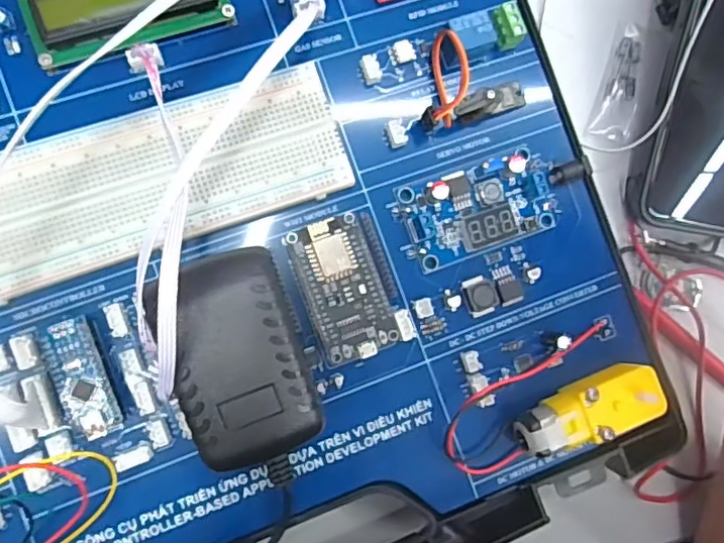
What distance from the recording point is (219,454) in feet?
0.70

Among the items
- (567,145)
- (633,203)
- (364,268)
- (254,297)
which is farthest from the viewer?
(633,203)

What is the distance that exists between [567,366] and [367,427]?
9.7 cm

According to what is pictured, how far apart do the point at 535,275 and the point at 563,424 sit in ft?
0.21

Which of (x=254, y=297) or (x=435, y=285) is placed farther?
(x=435, y=285)

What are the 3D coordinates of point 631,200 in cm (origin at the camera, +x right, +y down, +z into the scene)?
(14.1, -3.7, 30.5)

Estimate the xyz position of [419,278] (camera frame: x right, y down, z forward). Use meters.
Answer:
(0.025, 0.003, 0.258)

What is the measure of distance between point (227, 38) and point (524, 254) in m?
0.16

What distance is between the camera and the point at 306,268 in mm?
239

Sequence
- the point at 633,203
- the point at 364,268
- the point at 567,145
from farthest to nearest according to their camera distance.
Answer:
the point at 633,203 > the point at 567,145 > the point at 364,268

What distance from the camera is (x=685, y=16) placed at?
0.28 meters

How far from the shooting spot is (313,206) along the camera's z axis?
0.833 feet

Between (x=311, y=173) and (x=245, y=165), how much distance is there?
27mm

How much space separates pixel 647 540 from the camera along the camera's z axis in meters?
0.30

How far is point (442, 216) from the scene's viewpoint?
0.26 meters

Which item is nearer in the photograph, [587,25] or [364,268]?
[364,268]

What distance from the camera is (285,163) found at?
245mm

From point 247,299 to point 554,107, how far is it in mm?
168

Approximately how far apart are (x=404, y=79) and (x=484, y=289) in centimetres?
10.1

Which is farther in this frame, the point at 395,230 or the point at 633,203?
the point at 633,203

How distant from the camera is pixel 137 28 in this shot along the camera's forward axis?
0.24m

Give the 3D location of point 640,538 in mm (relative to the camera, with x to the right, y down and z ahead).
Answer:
(143, 137, 300)

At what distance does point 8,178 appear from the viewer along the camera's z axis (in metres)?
0.23
